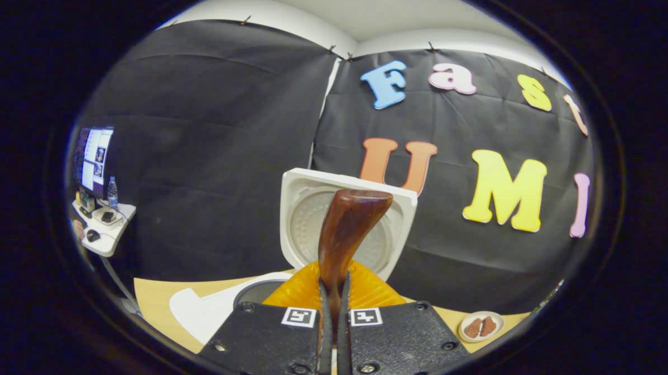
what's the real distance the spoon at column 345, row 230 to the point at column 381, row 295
about 4.9 cm
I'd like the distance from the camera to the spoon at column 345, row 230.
about 8.3 cm
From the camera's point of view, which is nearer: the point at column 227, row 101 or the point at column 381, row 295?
the point at column 381, row 295
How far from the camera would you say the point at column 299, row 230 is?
about 29.0 cm
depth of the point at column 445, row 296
about 44.7 cm
